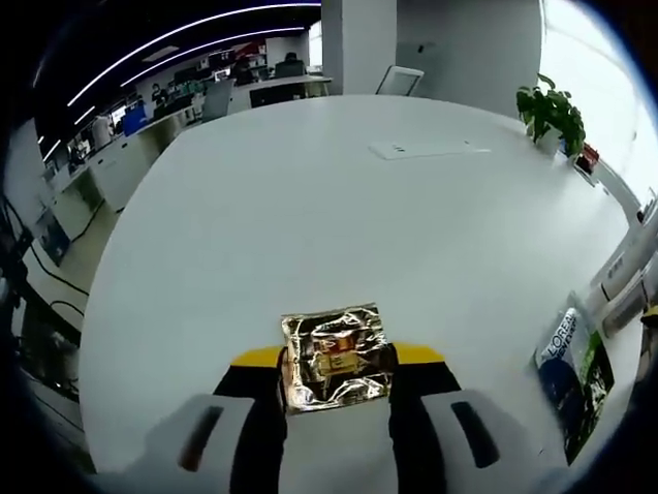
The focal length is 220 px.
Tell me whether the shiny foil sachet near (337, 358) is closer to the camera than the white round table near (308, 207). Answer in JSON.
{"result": true}
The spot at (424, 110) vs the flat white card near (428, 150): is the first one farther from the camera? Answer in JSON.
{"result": true}
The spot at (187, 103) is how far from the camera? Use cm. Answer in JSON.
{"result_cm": 140.4}
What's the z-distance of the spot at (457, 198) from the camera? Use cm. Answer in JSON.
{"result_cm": 22.3}
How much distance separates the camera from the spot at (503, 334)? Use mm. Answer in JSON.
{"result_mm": 114}
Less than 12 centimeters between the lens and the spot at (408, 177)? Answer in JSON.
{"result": false}
